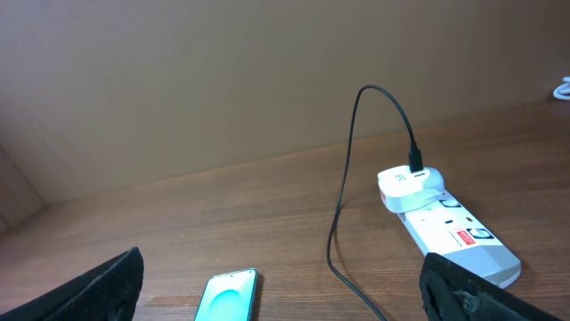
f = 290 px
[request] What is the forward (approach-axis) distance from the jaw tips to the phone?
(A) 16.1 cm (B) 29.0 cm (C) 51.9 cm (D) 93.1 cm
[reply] A
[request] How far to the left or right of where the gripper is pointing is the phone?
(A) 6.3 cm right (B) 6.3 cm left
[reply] B
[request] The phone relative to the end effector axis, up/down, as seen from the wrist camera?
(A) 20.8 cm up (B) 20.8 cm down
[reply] B
